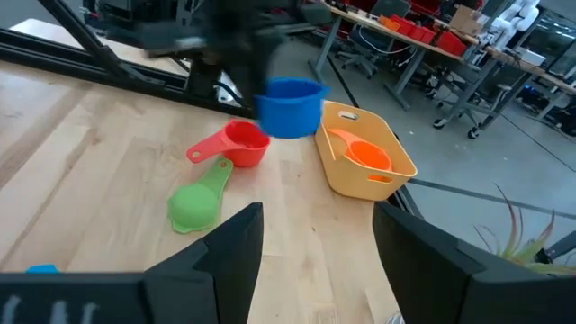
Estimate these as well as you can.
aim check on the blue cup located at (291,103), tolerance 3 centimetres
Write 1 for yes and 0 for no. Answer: 1
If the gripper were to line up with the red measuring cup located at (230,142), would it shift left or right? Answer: left
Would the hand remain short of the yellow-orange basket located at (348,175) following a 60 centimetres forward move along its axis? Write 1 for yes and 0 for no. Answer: 0
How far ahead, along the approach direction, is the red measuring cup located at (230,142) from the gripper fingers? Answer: ~31.3 centimetres
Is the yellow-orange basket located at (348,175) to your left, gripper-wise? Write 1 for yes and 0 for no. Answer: 0
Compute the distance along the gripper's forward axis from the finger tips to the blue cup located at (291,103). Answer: ~18.1 centimetres
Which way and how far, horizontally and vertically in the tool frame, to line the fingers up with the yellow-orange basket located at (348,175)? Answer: 8.3 centimetres to the right, 12.5 centimetres down
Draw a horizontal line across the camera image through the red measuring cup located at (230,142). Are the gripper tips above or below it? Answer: below
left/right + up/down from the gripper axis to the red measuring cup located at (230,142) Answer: 9.6 centimetres to the left, 6.4 centimetres down
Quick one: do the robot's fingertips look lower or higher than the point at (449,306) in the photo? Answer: higher
